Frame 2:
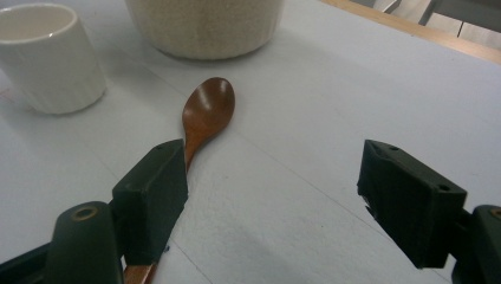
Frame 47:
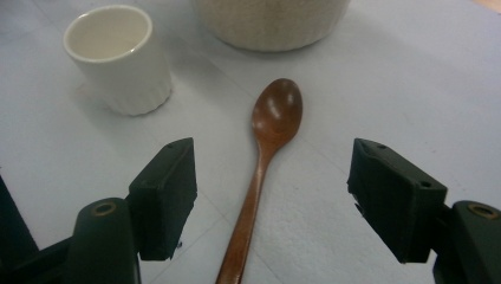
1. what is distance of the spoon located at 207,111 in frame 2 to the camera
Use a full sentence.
The range from the camera to the spoon located at 207,111 in frame 2 is 21.4 cm.
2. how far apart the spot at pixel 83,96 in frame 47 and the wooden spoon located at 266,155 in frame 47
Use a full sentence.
The distance of the spot at pixel 83,96 in frame 47 from the wooden spoon located at 266,155 in frame 47 is about 18.5 cm.
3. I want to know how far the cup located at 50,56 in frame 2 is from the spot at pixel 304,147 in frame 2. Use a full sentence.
The distance of the cup located at 50,56 in frame 2 from the spot at pixel 304,147 in frame 2 is about 19.9 cm.
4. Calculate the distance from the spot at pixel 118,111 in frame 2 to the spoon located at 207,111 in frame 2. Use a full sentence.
The real-world distance between the spot at pixel 118,111 in frame 2 and the spoon located at 207,111 in frame 2 is approximately 8.2 cm.
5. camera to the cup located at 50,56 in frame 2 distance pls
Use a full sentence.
From the lens, the cup located at 50,56 in frame 2 is about 18.0 cm away.
